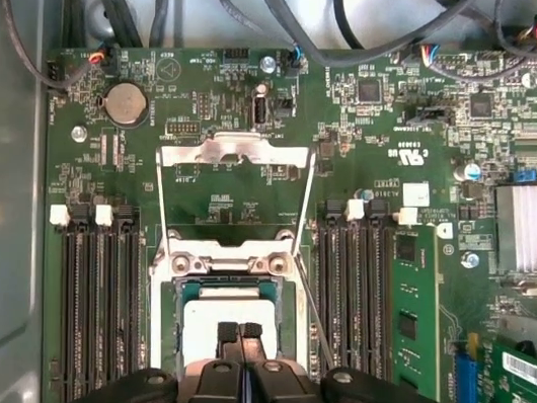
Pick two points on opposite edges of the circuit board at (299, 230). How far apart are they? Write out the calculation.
Actual span ~ 22.4 cm
Opposite edges: (46, 230), (496, 230)
Apparent span = 496 - 46 = 450 px
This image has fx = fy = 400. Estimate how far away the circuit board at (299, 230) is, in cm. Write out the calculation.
Distance = focal length * actual span / apparent span = 400 * 22.4 / 450 = 19.9 cm
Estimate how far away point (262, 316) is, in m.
0.18
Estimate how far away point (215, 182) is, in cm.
20.0
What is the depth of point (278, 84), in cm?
20.4
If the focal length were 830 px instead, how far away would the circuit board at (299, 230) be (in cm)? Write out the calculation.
Distance = focal length * actual span / apparent span = 830 * 22.4 / 450 = 41.3 cm
